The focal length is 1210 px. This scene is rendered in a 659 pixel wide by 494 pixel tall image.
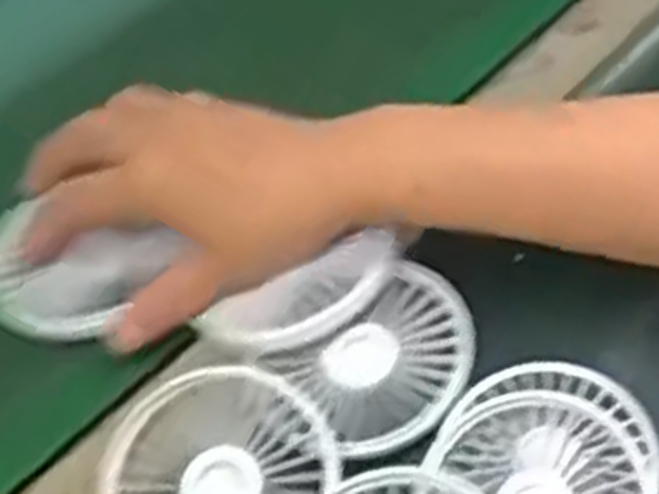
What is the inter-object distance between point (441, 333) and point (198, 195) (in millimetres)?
113

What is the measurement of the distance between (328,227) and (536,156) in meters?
0.091

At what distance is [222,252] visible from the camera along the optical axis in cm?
50.4

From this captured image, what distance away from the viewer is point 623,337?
1.618 ft

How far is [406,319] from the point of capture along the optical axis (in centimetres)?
51.9

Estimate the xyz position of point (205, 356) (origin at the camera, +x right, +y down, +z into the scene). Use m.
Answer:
(-0.049, 0.044, 0.514)

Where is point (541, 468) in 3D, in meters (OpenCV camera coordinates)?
(0.081, 0.086, 0.463)

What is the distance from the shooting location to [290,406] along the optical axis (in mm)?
487

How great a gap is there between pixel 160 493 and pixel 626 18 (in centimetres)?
32.0

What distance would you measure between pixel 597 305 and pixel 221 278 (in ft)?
0.505

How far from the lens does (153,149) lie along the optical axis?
49.5 cm

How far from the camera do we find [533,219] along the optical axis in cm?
48.2

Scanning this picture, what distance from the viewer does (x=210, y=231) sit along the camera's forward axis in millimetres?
503

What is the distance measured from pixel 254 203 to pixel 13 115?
38.0 centimetres

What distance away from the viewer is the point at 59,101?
86.7 cm

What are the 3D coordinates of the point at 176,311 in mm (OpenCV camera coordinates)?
(-59, 26, 508)

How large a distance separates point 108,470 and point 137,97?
16.4 centimetres

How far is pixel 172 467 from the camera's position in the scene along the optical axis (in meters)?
0.491
